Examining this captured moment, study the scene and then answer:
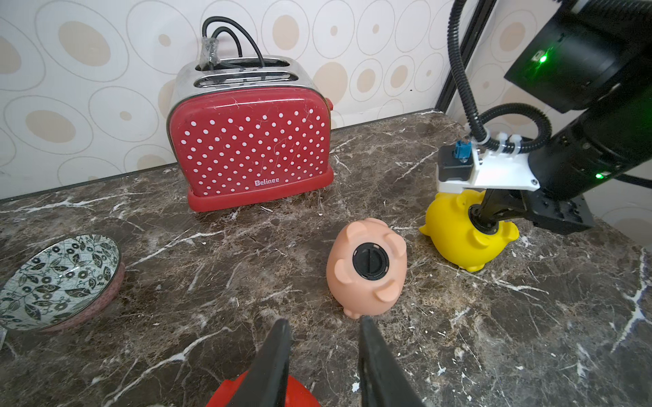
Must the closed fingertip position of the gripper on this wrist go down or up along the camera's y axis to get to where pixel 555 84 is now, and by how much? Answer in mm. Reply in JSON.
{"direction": "up", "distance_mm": 142}

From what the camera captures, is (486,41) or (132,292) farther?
(486,41)

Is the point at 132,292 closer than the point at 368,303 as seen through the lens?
No

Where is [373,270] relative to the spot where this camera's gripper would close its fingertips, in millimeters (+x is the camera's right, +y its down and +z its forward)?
(60, 24, 174)

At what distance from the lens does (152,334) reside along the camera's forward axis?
0.969 ft

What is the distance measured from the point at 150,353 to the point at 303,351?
0.620ft

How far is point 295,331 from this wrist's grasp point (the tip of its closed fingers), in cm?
24.2

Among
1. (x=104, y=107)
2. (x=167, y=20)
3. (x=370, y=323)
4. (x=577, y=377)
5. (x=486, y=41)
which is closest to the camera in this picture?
(x=370, y=323)

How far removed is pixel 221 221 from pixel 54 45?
353mm

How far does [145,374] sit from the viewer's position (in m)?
0.27

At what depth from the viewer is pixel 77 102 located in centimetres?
40.3

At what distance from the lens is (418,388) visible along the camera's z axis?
275mm

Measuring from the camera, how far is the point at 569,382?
0.29 metres

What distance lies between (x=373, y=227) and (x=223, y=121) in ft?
0.81

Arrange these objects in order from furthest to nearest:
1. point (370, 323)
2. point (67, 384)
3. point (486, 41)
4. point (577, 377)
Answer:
point (486, 41) > point (577, 377) > point (67, 384) > point (370, 323)

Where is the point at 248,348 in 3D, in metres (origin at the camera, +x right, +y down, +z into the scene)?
(-0.094, 0.174, 0.291)

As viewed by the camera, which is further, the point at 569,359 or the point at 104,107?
the point at 104,107

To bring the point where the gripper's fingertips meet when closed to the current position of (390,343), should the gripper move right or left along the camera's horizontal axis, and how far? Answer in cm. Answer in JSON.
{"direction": "right", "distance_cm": 9.0}

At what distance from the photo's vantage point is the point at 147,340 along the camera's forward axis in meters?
0.29

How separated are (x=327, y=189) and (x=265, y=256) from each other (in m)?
0.19

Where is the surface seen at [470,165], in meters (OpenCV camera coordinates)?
(0.154, -0.037, 0.237)

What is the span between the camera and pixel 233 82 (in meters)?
0.33

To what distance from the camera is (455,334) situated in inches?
12.47

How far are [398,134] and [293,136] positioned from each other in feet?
1.26

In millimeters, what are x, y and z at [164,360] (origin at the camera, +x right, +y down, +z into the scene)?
(-193, 180, 279)

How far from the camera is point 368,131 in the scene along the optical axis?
0.64 meters

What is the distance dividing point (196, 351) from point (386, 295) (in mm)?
245
